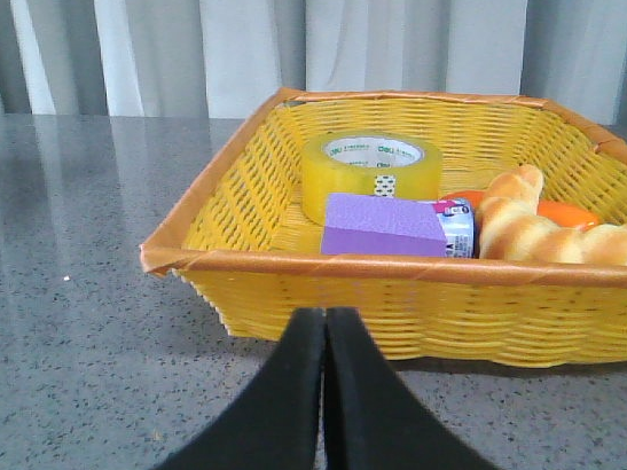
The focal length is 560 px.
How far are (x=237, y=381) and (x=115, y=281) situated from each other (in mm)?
132

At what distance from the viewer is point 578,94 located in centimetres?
71.0

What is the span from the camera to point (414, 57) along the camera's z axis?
0.724 metres

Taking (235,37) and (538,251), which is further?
(235,37)

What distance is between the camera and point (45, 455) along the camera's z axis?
248 millimetres

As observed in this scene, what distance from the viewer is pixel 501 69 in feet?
2.290

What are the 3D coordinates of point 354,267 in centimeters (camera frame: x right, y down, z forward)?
(1.7, 1.4, 23.7)

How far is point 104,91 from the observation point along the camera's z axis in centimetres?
76.3

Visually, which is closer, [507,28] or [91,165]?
[91,165]

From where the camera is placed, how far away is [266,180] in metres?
0.433

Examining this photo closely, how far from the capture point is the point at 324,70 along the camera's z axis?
71.4 cm

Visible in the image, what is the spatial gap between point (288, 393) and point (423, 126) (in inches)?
20.61

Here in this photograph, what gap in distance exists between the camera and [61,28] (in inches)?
28.96

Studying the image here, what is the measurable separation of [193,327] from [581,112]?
611 mm

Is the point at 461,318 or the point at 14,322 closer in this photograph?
the point at 461,318

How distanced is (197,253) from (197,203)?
71 millimetres

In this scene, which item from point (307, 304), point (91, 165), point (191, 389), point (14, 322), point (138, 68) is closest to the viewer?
point (307, 304)

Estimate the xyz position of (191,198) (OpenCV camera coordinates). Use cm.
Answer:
(-6.5, -1.9, 30.3)

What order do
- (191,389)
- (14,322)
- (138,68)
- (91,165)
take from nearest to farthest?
(191,389), (14,322), (91,165), (138,68)

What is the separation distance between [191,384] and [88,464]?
0.058 meters

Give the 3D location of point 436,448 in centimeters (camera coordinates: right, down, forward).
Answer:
(1.4, 2.5, 6.7)

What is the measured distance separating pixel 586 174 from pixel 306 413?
16.53 inches

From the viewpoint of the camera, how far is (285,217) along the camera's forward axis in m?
0.443
